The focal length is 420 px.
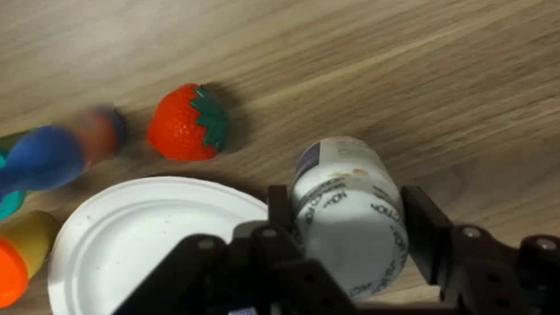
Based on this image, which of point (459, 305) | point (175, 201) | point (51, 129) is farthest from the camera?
point (175, 201)

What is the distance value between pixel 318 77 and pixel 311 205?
130 millimetres

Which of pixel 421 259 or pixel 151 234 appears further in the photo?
pixel 151 234

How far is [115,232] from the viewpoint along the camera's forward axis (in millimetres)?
295

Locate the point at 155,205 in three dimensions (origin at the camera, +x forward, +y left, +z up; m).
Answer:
(0.285, 0.086, -0.033)

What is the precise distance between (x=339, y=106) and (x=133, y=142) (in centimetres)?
14.0

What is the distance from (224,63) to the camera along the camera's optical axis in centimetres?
25.5

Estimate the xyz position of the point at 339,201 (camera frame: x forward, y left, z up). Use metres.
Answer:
(0.137, -0.020, -0.015)

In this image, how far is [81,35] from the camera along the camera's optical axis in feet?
0.859

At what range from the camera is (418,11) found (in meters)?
0.232

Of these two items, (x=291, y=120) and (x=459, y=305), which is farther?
(x=291, y=120)

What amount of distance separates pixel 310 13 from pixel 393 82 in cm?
6.2

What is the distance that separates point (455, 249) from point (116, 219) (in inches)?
9.16

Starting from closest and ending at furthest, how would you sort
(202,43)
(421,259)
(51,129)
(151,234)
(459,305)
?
1. (459,305)
2. (421,259)
3. (51,129)
4. (202,43)
5. (151,234)

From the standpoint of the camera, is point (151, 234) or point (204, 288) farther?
point (151, 234)

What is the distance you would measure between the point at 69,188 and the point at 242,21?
17.4 cm

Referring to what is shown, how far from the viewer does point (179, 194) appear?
0.886 ft

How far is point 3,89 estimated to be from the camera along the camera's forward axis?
28.0cm

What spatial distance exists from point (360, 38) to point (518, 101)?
0.097 m

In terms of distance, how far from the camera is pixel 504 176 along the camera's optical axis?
25.5cm

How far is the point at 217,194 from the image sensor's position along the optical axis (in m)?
0.262

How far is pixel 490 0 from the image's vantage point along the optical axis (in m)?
0.226

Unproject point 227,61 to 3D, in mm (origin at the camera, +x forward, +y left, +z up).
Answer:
(255, 33, 59)
